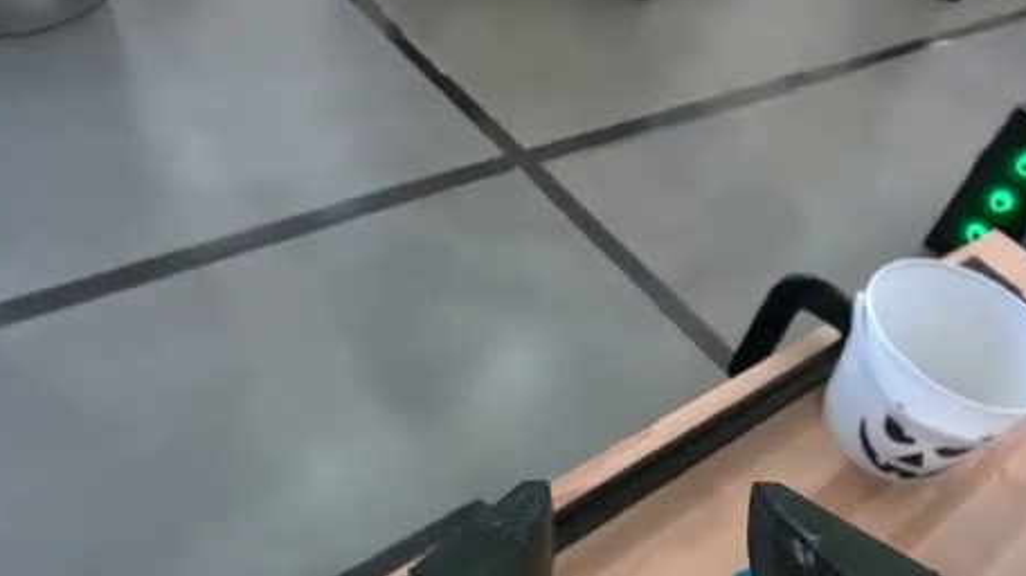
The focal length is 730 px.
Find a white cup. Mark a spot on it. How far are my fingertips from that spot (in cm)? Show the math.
Where the fingertips would meet: at (659, 520), depth ~ 11.0 cm
White cup: at (934, 417), depth ~ 48.7 cm
Ahead = object depth - fingertip depth = 48.7 - 11.0 = 37.7 cm
Right of the fingertips ~ 22.0 cm
Down from the fingertips ~ -0.3 cm
Straight-line distance = sqrt(ahead**2 + right**2 + down**2) = sqrt(37.7**2 + 22.0**2 + (-0.3)**2) = 43.7 cm
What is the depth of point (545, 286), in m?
1.874
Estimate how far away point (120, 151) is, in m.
1.896
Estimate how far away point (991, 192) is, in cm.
201.5
